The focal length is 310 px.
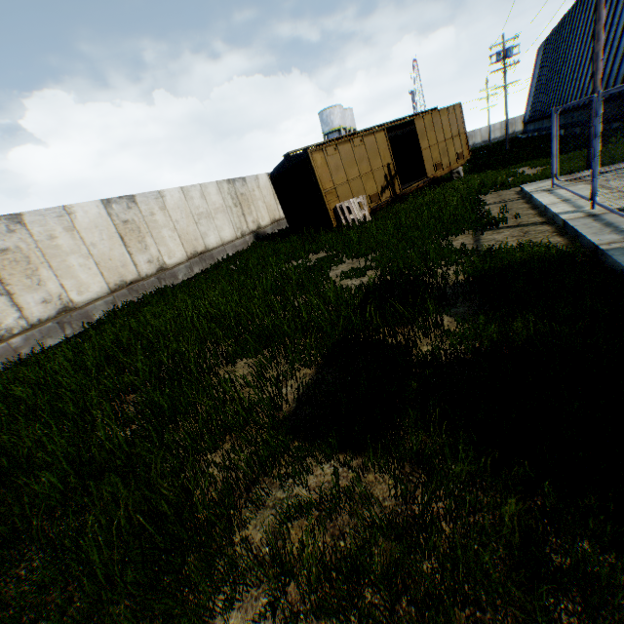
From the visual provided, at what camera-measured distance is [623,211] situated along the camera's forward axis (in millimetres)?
6082

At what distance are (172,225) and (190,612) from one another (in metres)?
13.3

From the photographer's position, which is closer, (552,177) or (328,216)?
(552,177)

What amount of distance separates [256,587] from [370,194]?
15.0 m

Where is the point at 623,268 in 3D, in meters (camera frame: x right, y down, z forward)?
(4.15, -0.58, 4.15)

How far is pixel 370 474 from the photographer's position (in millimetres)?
2570

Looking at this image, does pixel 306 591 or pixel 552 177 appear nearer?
pixel 306 591

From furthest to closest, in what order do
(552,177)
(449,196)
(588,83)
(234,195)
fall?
(588,83) > (234,195) > (449,196) > (552,177)

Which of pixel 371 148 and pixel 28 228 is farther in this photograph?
pixel 371 148

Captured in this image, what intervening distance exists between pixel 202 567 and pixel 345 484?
45.8 inches

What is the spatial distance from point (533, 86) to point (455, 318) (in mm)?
61231

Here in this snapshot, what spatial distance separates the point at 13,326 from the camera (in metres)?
8.30

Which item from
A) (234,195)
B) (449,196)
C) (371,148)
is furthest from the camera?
(234,195)

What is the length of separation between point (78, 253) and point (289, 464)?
10.5 m

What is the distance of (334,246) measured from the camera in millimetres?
10266

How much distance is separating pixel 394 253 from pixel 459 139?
52.9 ft

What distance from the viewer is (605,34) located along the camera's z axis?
22703 mm

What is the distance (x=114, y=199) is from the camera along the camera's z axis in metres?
11.0

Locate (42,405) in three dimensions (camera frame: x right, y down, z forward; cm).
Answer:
(-420, 145, 486)

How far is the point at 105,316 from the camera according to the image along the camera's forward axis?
957 centimetres

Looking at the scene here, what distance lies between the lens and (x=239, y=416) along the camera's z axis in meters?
3.36

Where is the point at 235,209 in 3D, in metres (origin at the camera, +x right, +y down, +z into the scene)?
(-4.07, -5.47, 16.59)

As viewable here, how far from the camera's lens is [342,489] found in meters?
2.39
